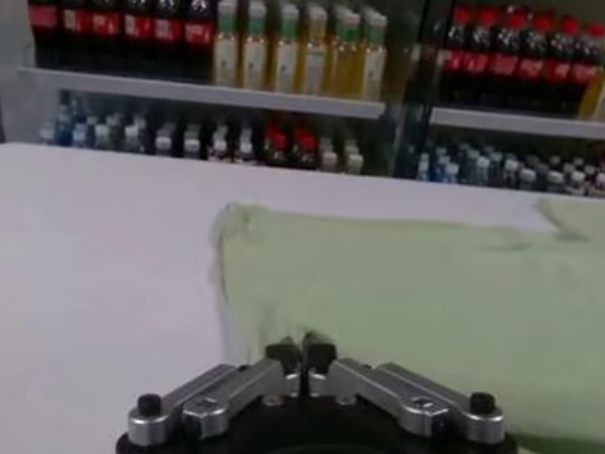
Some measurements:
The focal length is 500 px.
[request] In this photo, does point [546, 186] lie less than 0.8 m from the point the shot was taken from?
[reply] No.
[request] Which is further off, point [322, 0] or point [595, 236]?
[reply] Point [322, 0] lies farther out.
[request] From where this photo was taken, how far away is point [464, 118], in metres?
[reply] Roughly 1.29 m.
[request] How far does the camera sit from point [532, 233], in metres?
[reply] It's roughly 0.52 m from the lens.
